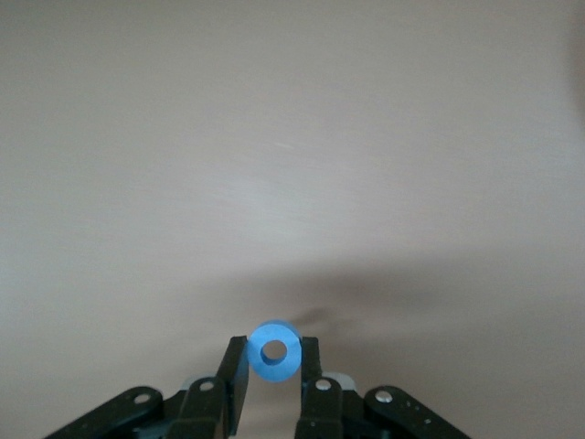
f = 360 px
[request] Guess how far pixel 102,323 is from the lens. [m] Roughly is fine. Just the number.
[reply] 0.23
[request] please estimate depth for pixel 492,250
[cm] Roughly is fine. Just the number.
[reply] 22
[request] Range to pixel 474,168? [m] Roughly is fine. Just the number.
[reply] 0.22
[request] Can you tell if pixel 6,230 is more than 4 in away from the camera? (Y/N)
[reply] Y
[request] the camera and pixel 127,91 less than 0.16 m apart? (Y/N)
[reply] N
